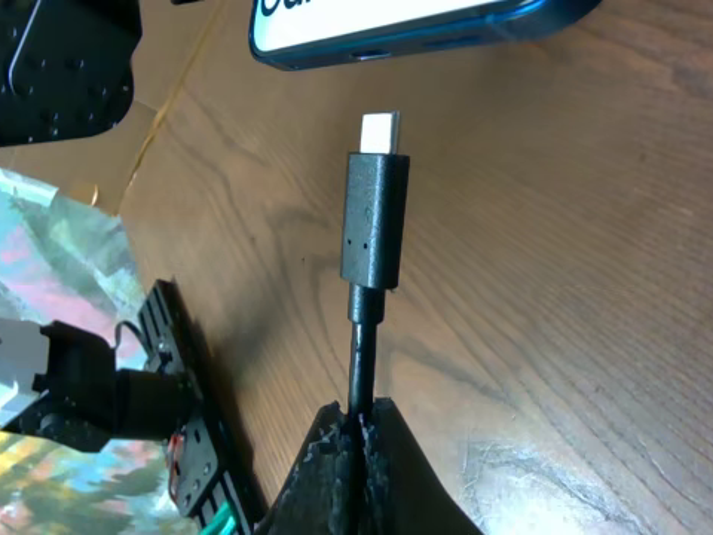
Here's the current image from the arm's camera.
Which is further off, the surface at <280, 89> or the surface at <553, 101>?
the surface at <280, 89>
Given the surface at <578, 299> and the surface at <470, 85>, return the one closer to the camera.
the surface at <578, 299>
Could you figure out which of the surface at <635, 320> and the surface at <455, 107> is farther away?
the surface at <455, 107>
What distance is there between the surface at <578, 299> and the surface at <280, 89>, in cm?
43 centimeters
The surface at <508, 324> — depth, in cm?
28 centimeters
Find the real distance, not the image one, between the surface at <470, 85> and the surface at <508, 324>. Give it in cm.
18 centimeters
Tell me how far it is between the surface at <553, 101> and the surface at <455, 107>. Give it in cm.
8 centimeters
